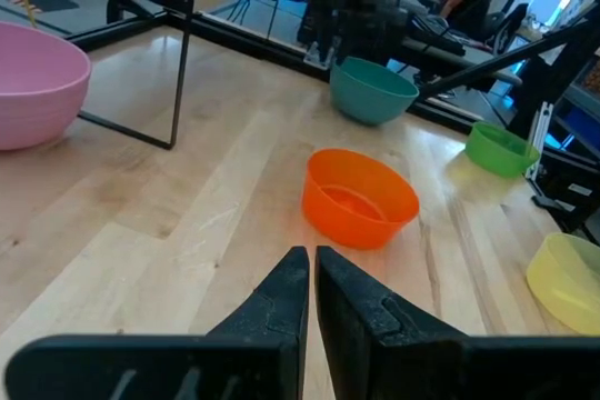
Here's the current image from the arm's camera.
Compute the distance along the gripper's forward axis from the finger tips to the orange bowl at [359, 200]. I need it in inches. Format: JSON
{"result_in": 11.0}
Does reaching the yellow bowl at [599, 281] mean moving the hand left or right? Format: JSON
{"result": "right"}
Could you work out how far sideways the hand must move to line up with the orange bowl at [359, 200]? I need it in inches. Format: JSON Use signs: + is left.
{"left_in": -3.0}
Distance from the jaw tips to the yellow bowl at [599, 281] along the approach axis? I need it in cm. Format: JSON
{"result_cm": 23.8}
